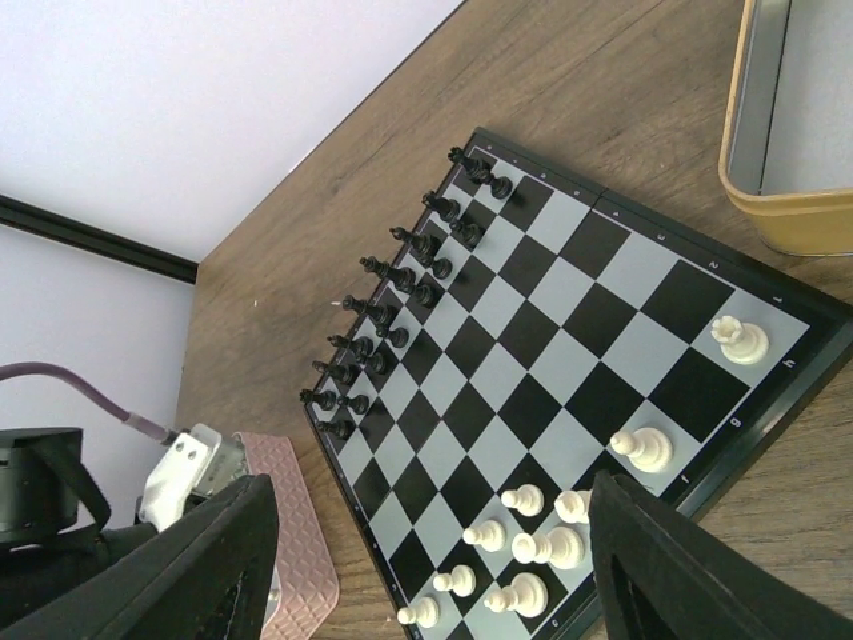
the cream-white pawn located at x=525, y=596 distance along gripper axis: 10.0 centimeters.
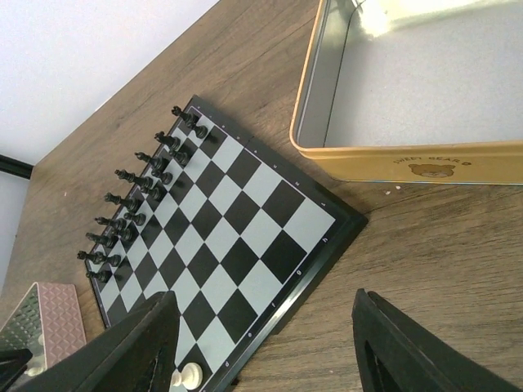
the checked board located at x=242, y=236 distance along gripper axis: 17.0 centimeters.
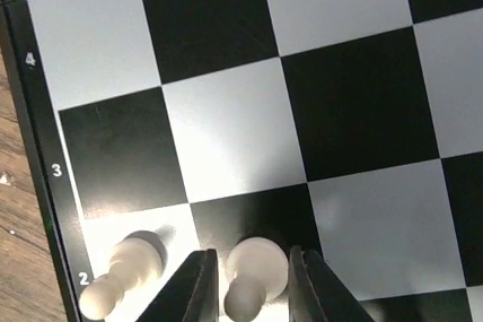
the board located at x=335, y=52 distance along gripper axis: 3.0 centimeters.
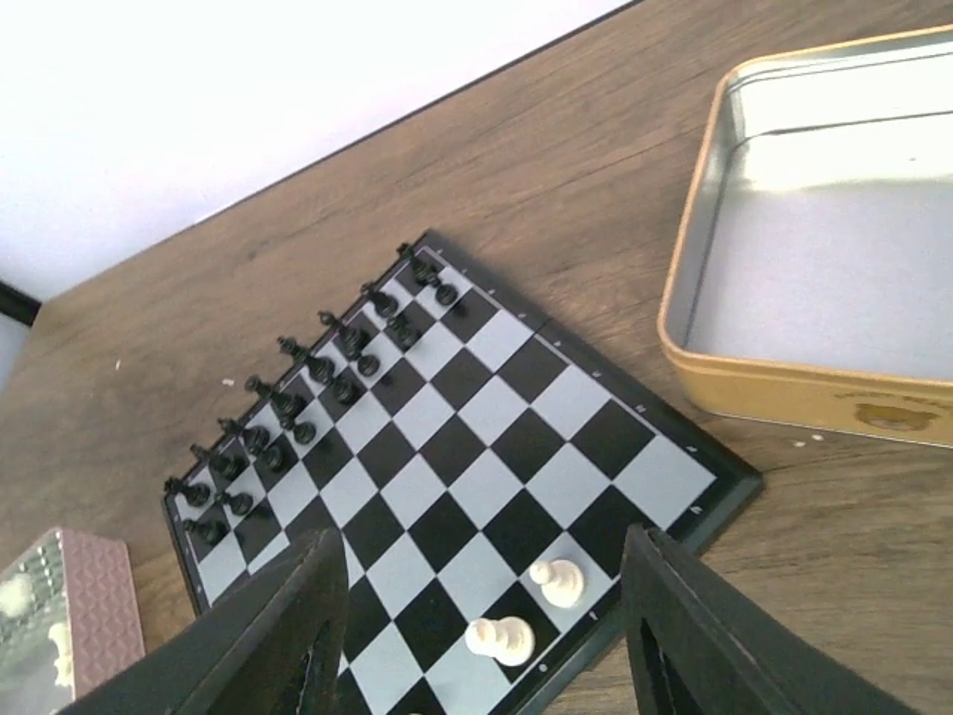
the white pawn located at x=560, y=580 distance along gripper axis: 11.6 centimeters.
